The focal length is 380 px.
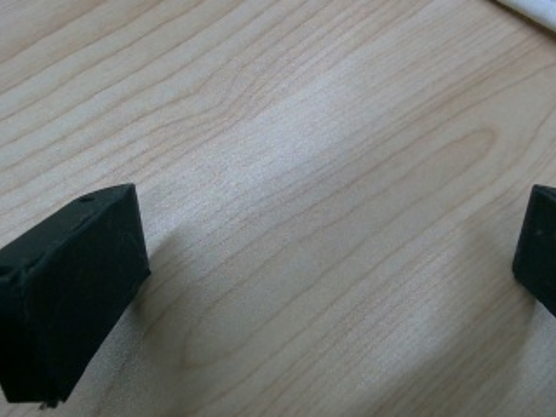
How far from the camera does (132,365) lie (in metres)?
0.094

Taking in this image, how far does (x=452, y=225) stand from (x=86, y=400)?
0.102m

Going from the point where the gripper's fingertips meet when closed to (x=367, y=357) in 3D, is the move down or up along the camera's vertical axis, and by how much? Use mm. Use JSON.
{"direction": "down", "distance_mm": 34}

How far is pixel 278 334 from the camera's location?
9.4cm

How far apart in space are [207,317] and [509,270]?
3.14 inches

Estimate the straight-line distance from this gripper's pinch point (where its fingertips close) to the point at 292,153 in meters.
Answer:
0.022

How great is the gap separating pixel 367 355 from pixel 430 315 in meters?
0.019

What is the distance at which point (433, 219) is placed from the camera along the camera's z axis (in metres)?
0.101

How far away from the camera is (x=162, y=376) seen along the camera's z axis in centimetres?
9.2

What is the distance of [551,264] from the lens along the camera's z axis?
0.073 meters

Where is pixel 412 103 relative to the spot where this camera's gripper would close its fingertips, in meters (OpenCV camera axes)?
(0.024, -0.035, 0.004)

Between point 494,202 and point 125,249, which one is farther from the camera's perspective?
point 494,202

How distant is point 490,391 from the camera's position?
8.6 cm

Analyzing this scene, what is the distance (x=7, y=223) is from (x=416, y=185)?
11.4 cm

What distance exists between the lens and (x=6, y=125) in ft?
0.393

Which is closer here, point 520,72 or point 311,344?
point 311,344

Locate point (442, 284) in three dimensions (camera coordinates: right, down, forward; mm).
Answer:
(43, 20, 95)

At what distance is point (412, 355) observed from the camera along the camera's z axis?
9.0cm

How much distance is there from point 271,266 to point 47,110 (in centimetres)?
8.6

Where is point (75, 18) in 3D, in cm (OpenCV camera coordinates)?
(-6.9, -6.5, 13.3)

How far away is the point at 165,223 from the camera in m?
0.106

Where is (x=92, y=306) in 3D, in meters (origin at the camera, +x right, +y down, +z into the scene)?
(-0.033, 0.018, 0.071)

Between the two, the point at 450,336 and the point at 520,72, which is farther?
the point at 520,72

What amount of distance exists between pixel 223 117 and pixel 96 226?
2.25 inches

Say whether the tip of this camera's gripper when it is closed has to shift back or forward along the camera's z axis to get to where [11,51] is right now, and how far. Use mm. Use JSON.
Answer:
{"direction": "forward", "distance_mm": 19}
